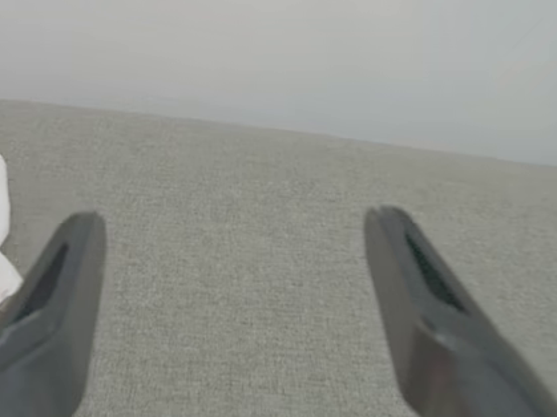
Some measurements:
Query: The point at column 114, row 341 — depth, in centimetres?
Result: It's roughly 28.7 cm from the lens.
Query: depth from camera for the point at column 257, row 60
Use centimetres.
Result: I'd estimate 61.2 cm.
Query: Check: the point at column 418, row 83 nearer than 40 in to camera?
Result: Yes
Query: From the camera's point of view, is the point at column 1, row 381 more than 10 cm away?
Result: No
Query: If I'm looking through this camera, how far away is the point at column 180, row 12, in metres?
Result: Depth: 0.579 m.
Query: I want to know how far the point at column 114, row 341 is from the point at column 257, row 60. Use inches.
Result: They're about 15.1 in apart.
